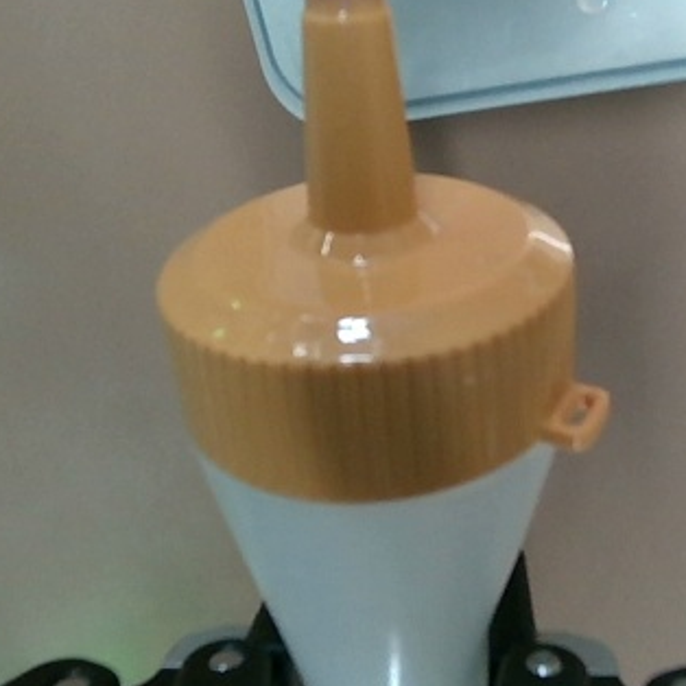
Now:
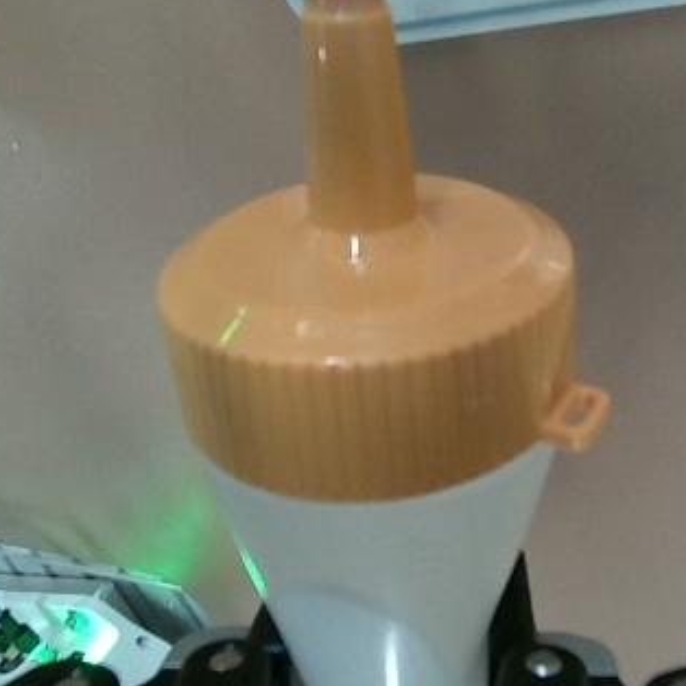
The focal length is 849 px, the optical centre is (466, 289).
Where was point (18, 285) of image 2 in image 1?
out of view
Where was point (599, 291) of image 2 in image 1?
hidden
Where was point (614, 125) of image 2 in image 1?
[575, 220]
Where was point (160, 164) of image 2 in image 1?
[114, 267]
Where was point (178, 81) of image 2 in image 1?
[142, 181]
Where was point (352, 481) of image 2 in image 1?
moved
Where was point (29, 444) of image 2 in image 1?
out of view
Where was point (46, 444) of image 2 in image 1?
out of view
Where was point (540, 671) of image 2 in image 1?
on the gripper
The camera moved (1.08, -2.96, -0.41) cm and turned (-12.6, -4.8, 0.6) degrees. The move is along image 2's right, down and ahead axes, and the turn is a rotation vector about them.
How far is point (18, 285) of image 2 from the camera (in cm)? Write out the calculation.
Same point in image 1: out of view, so can't triangulate
Depth by eye ≈ 39.8 cm
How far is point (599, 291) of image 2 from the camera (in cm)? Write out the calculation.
Same point in image 1: hidden, so can't triangulate
Depth by eye ≈ 29.1 cm
